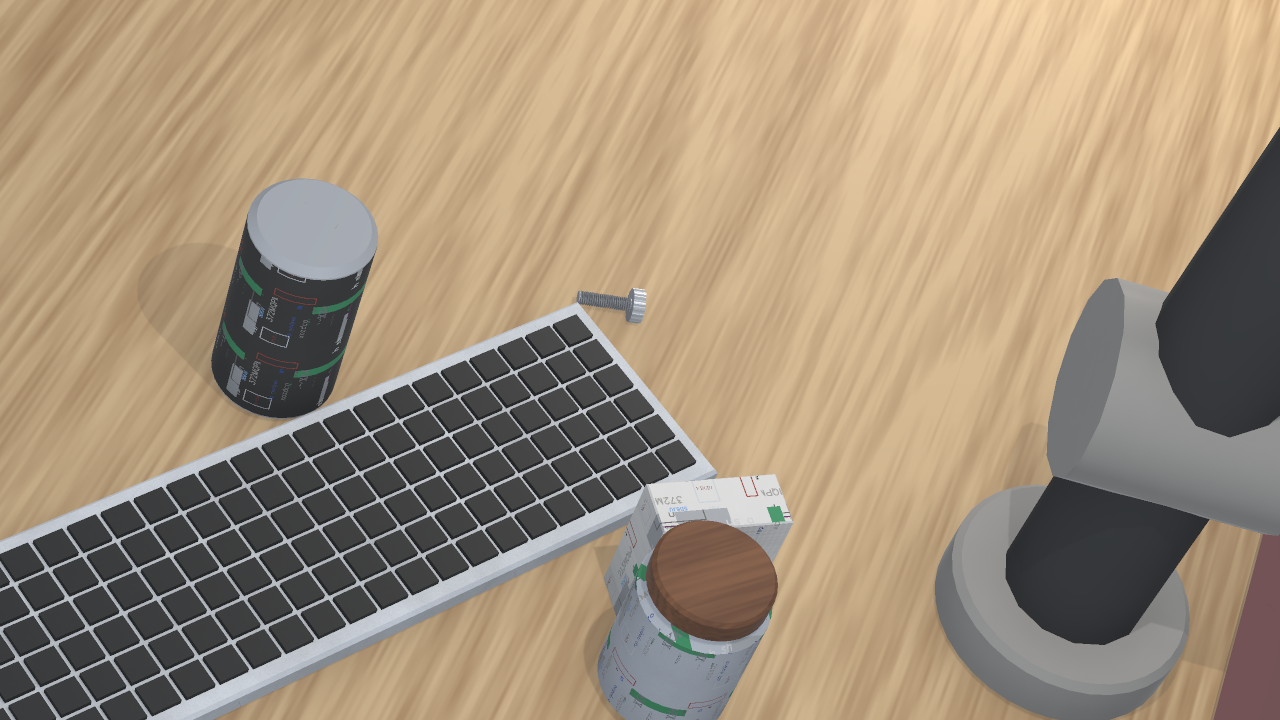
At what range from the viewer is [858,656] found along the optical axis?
1.561 m

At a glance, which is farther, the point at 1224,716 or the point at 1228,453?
the point at 1224,716

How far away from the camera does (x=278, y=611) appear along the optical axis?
1.461 m

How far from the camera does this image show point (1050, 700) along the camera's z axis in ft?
5.096

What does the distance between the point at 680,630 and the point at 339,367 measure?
24.9 centimetres

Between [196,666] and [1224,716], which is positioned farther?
[1224,716]

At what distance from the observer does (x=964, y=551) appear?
62.16 inches

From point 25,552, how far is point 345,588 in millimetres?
157

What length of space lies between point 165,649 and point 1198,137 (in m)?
0.795

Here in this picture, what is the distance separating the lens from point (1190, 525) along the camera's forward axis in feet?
4.878

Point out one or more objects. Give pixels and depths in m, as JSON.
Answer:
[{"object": "can", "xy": [293, 297], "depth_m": 1.477}, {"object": "bolt", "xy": [619, 303], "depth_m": 1.655}]

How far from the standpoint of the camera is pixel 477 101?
174.2cm

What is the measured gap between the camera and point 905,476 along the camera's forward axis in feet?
5.407

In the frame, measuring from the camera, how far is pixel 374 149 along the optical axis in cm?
169.6

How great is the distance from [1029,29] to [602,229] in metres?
0.371

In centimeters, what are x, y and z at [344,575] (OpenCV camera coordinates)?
(-14.7, 10.7, 148.5)

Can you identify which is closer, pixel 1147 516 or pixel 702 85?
pixel 1147 516

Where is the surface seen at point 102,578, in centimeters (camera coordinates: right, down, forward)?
(-26.1, 10.6, 144.7)
